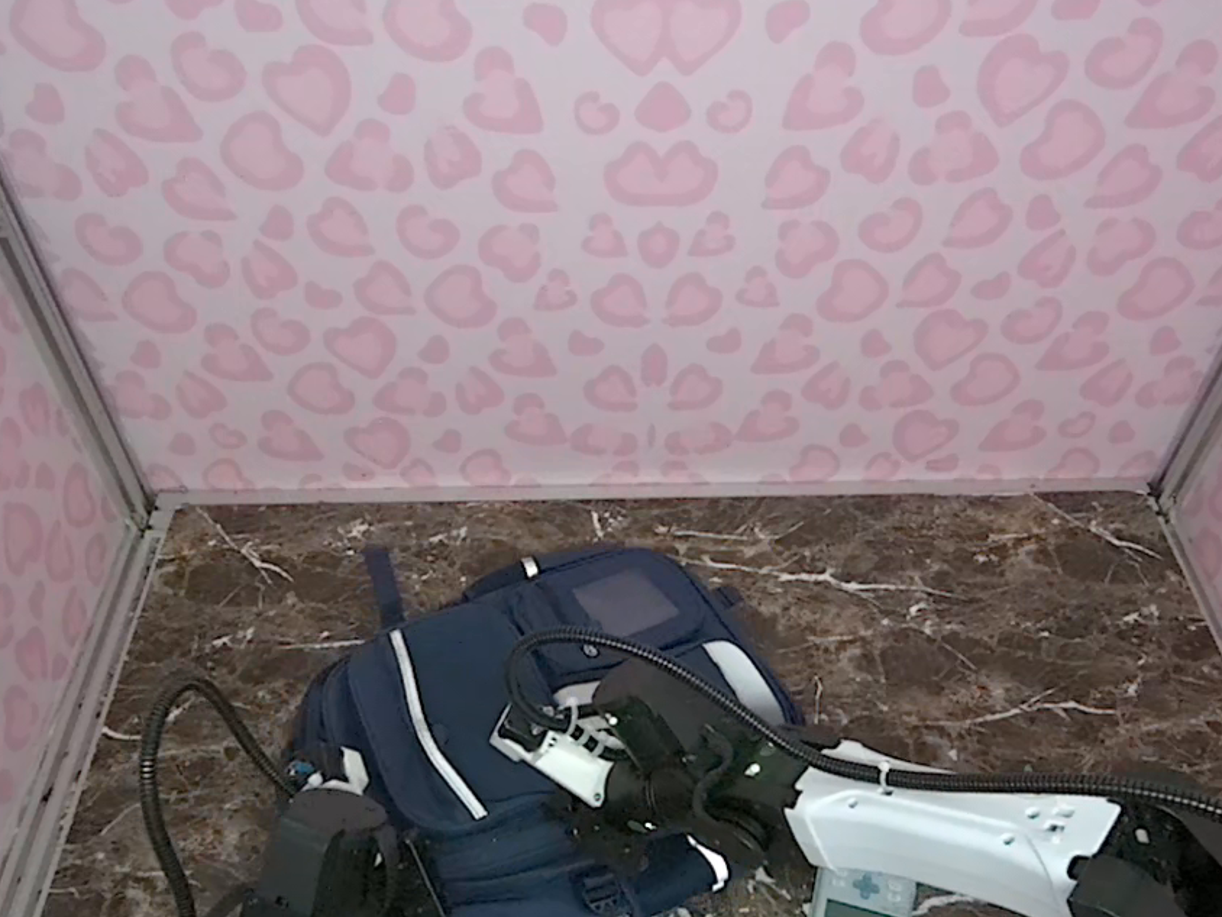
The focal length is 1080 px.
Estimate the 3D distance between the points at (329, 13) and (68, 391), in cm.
47.7
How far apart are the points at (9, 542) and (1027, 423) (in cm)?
106.3
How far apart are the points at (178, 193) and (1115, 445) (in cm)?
102.0
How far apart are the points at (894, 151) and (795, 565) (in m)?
0.42
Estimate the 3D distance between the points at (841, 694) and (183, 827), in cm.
62.8
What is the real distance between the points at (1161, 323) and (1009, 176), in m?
0.26
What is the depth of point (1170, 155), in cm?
96.9
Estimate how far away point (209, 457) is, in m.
1.23
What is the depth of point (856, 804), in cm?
59.9
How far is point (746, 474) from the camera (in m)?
1.25
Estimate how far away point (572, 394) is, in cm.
116.7
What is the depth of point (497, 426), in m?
1.20
